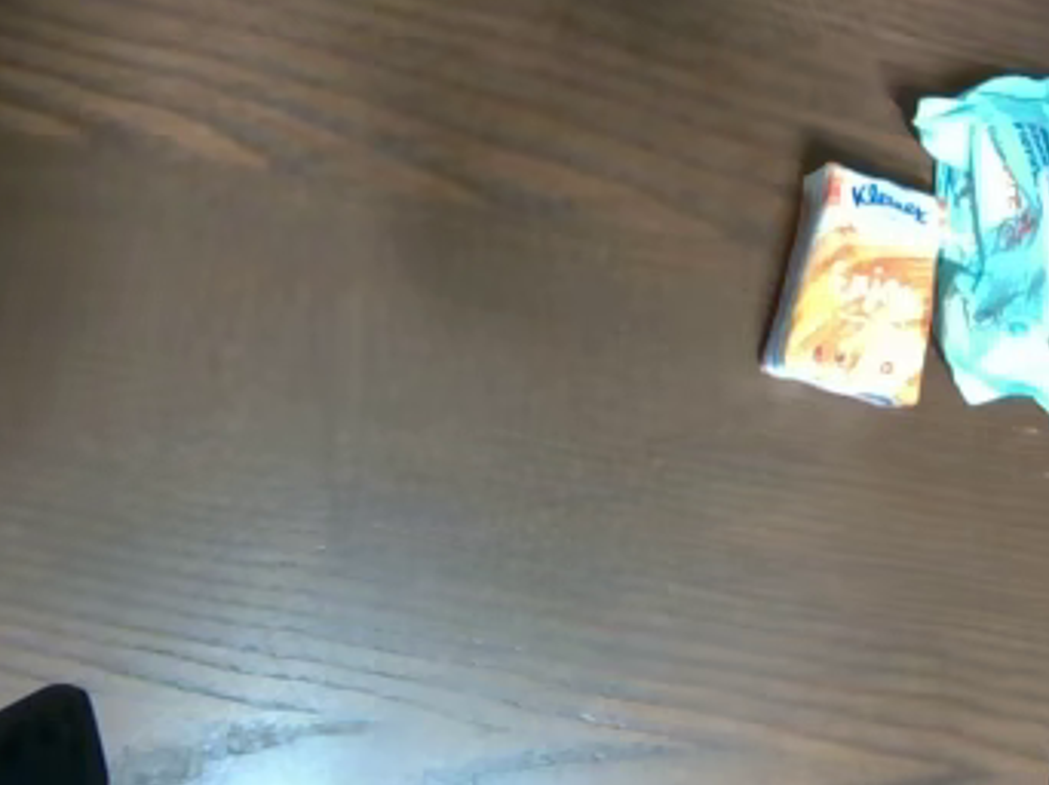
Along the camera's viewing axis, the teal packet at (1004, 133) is 34 cm out.
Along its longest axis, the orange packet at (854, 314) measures 7 cm.
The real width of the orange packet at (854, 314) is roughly 5 cm.
